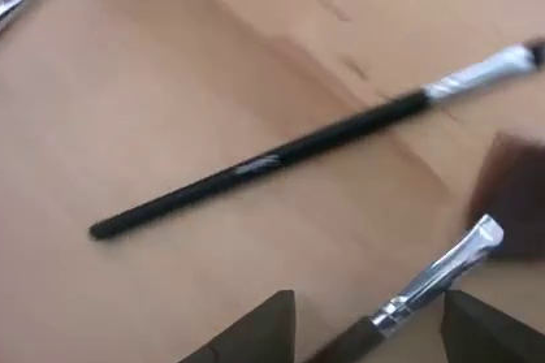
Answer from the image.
**Imagine someone sliding the slimmer dark brush at pixel (310, 137) over to the fan brush at pixel (492, 234). Right or left, in the image? Return JSON.**
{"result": "right"}

**In the displayed image, does the fan brush at pixel (492, 234) lie down or up relative to the slimmer dark brush at pixel (310, 137)? Return JSON.**
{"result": "down"}

